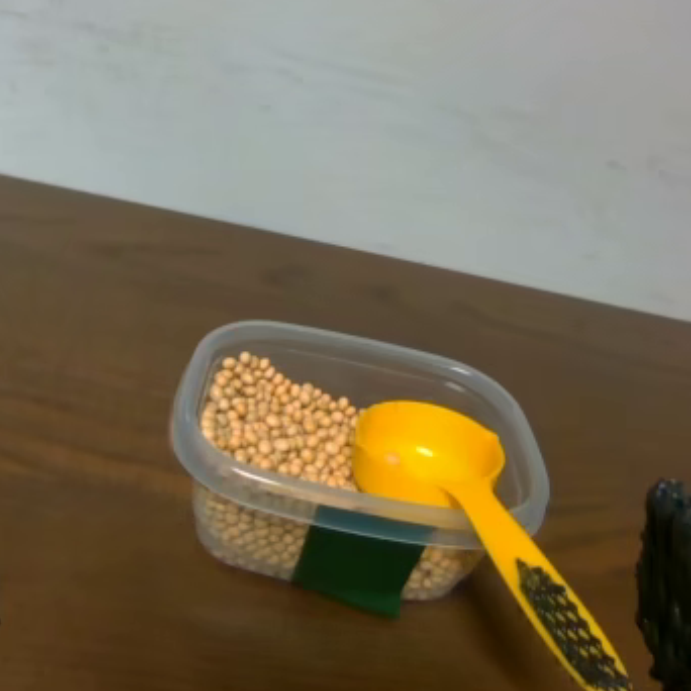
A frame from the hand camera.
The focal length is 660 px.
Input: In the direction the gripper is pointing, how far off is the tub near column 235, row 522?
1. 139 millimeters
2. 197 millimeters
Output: 1.
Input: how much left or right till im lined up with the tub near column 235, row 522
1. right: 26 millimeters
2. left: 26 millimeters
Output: 2.
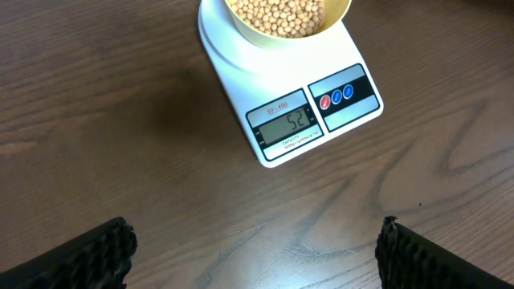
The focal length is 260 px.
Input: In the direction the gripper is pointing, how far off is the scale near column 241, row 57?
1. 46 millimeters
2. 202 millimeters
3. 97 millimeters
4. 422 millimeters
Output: 2.
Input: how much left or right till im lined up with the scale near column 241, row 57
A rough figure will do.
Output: left: 17 millimeters
